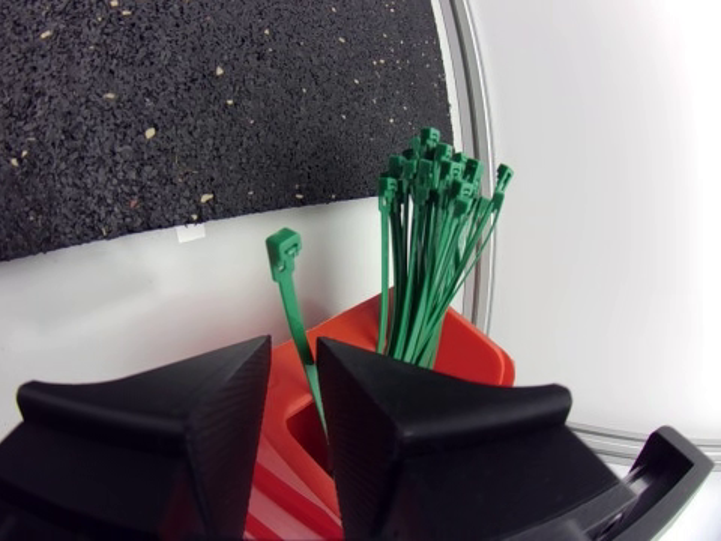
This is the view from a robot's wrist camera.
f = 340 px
Taking depth into account, the surface at (251, 227) and the red box at pixel (442, 358) are 13.8 centimetres apart.
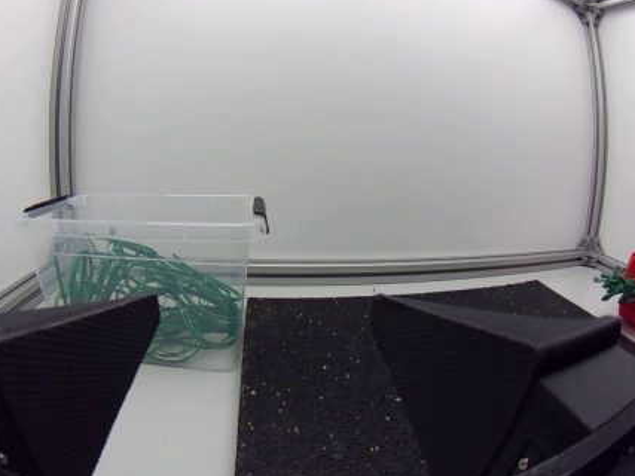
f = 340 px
Taking depth into account, the bin at pixel (156, 268) and the surface at (490, 267) are 68.1 centimetres apart.
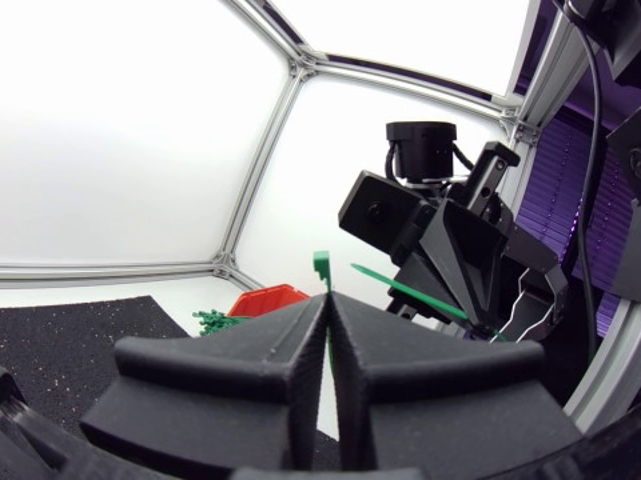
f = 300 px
Taking depth into account, the surface at (469, 198) and the surface at (403, 407) are 16.9 centimetres apart.
